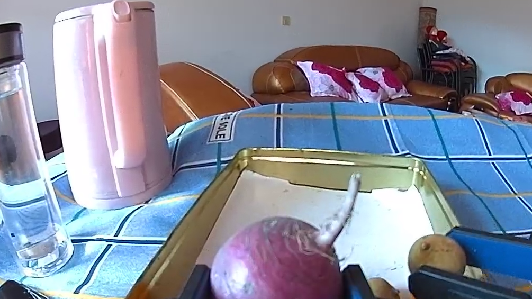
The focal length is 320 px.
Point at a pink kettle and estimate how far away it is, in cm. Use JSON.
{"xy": [109, 105], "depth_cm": 26.6}
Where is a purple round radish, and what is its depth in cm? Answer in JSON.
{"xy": [276, 284], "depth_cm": 9.3}
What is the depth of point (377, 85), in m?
2.653
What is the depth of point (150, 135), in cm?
33.9
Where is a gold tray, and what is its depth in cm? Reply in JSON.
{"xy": [328, 160], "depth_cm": 33.6}
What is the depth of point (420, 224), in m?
0.282
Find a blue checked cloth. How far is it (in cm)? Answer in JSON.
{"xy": [524, 157], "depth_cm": 38.8}
